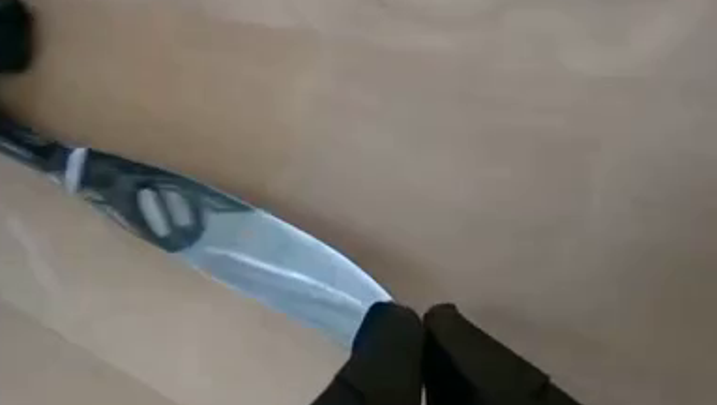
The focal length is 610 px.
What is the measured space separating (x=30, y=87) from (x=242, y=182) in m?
0.094

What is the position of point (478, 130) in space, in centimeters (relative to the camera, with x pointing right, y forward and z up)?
(2.3, 11.5, 1.4)

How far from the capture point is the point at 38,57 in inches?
7.46

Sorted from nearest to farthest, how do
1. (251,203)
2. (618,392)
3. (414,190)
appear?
(618,392)
(414,190)
(251,203)

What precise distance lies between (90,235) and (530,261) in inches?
4.86

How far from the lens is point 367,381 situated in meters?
0.072

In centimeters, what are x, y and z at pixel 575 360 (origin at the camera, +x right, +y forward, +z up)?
(3.8, 10.3, -2.7)

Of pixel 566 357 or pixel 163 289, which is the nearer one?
pixel 566 357

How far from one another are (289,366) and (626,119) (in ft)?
0.279

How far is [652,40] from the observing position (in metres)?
0.101

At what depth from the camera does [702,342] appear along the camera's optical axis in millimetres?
94

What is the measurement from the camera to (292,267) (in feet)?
0.434

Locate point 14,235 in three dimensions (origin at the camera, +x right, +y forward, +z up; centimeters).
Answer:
(-10.8, 19.0, -1.0)

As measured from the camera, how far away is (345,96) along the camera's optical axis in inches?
5.16

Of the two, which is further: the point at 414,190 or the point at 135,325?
the point at 135,325

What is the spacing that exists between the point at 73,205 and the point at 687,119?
0.157 metres

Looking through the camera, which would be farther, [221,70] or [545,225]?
[221,70]

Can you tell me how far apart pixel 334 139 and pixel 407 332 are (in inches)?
2.17

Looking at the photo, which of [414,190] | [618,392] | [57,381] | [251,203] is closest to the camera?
[618,392]

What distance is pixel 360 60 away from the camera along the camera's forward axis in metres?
0.130

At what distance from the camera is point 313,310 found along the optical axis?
12.9 cm

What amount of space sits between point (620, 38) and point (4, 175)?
0.184 metres

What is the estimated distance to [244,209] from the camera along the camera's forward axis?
13.9cm
